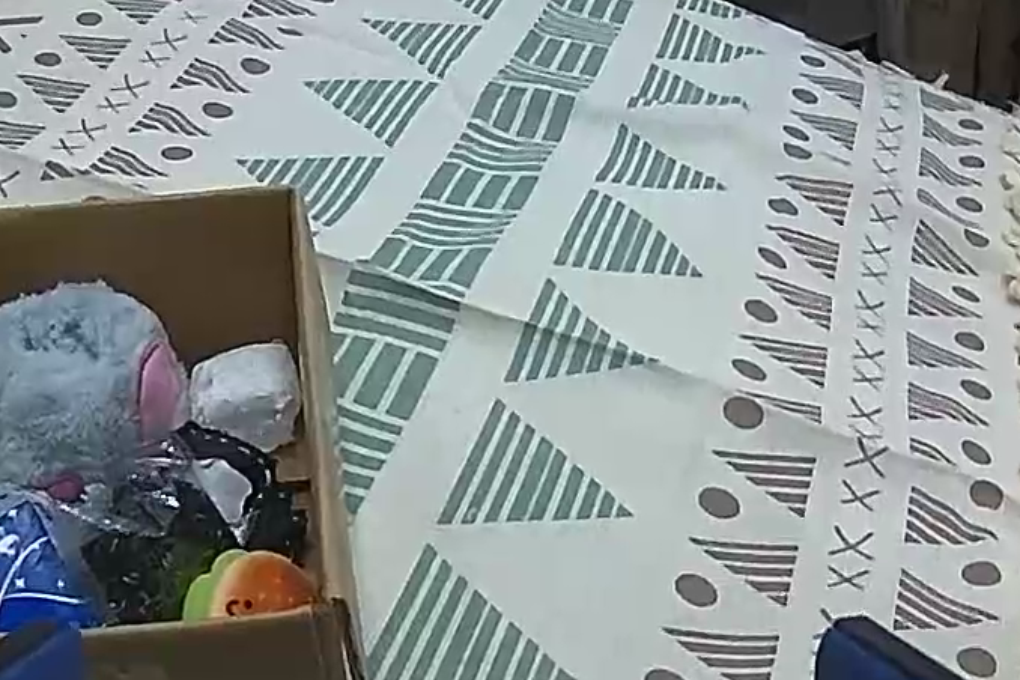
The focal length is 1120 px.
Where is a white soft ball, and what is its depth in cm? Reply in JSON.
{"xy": [250, 385], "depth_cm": 44.1}
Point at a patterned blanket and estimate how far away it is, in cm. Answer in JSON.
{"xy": [619, 288], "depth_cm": 55.3}
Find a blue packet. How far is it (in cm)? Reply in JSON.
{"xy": [2, 576], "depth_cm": 35.0}
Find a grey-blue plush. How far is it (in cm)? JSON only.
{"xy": [62, 385], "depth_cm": 38.8}
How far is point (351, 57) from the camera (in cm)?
69.3
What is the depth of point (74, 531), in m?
0.379
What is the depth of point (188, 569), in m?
0.364
